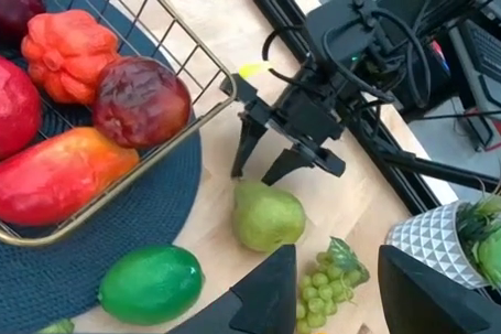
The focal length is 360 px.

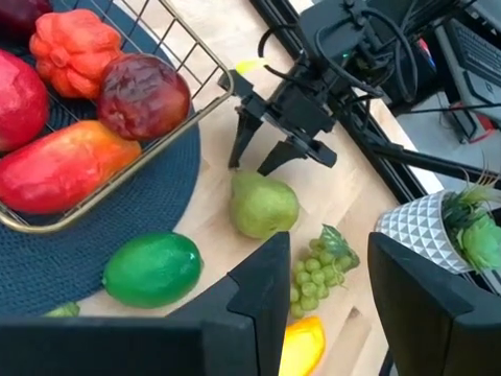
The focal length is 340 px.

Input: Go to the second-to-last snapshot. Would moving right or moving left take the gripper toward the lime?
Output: Left.
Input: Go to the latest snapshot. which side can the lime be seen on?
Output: Left.
